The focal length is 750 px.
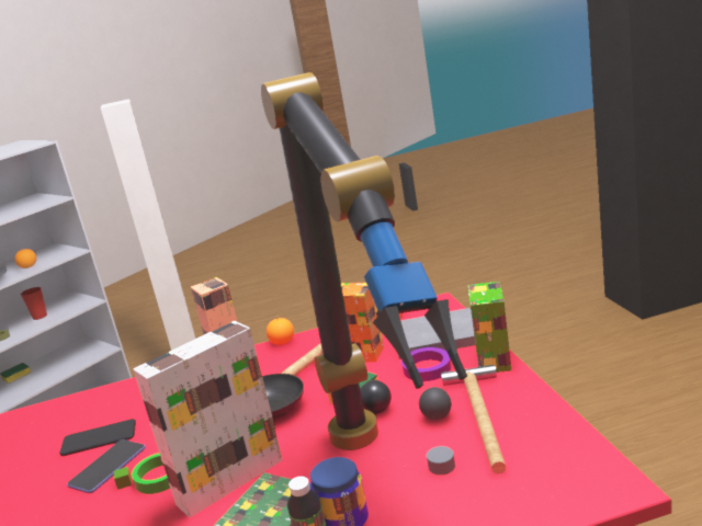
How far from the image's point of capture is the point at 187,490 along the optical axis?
4.238 ft

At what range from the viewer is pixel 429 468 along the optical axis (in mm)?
1313

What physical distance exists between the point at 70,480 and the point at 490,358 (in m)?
0.876

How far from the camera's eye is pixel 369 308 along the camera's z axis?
1.678m

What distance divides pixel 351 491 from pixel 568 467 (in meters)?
0.372

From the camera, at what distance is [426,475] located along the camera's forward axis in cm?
130.9

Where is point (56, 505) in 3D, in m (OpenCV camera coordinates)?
(-0.556, 0.459, 1.406)

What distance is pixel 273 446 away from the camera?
139.8 centimetres

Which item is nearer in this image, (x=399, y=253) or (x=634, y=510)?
(x=399, y=253)

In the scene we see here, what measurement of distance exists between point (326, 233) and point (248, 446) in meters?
0.420

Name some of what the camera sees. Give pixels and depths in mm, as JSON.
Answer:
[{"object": "cylinder", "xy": [441, 460], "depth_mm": 1295}, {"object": "phone", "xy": [105, 466], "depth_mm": 1487}, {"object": "bottle", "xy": [304, 504], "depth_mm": 1144}, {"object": "ball", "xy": [375, 396], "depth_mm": 1479}]

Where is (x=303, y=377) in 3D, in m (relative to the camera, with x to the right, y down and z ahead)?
(-0.108, 0.260, 1.703)

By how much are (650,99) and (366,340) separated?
1.621 m

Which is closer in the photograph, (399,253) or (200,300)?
(399,253)

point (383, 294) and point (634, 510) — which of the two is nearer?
point (383, 294)

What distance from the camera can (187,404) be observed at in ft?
4.141

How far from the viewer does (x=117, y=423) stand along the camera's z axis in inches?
64.40

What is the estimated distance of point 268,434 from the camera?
1.385 meters
